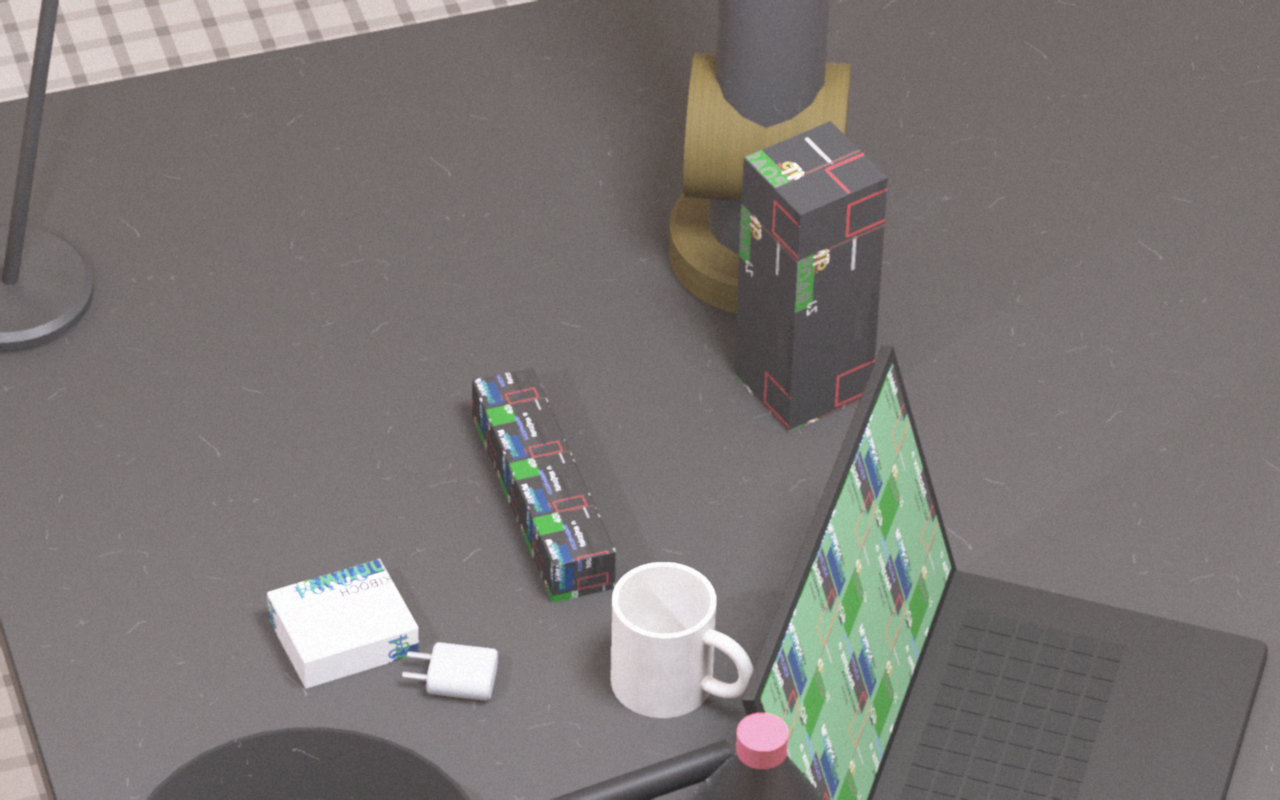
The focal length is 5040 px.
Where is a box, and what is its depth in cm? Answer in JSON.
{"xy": [543, 485], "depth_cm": 349.4}
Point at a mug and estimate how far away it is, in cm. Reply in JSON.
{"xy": [669, 642], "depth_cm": 334.0}
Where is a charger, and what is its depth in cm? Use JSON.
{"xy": [458, 671], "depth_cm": 339.1}
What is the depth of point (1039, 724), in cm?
337.6
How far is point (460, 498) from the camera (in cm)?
353.6
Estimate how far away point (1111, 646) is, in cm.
342.8
